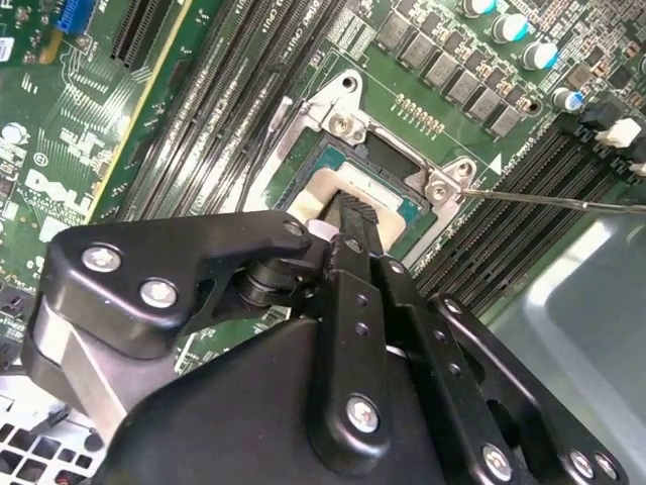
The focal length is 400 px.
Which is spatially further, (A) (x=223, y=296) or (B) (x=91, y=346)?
(A) (x=223, y=296)

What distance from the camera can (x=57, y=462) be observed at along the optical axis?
0.23 m

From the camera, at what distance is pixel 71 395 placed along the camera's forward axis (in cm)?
7.8

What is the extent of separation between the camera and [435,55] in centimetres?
13.9

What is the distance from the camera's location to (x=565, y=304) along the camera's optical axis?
6.61 inches

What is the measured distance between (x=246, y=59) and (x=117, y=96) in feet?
0.16

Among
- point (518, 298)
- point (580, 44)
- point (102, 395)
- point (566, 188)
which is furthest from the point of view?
point (518, 298)

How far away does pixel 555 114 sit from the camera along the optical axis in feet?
0.49

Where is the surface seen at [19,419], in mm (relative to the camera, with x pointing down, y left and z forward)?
(103, 173, 227)

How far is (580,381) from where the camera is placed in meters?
0.14

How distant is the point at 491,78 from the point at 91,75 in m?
0.14

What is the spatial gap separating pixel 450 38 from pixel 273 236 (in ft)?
0.31

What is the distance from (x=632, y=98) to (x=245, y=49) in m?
0.14

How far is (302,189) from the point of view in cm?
15.4

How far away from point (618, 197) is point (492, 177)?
0.182 feet

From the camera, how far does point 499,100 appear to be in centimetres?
14.1

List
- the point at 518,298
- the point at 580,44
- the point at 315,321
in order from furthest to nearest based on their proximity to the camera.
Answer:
the point at 518,298 > the point at 580,44 > the point at 315,321

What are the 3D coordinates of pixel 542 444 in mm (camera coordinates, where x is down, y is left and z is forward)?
(46, -49, 88)

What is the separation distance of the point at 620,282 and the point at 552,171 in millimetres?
50

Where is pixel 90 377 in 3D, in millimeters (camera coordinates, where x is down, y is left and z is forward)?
(23, 39, 67)

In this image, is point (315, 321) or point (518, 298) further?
point (518, 298)

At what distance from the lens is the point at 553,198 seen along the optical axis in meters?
0.16

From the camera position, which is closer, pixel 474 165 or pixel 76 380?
pixel 76 380
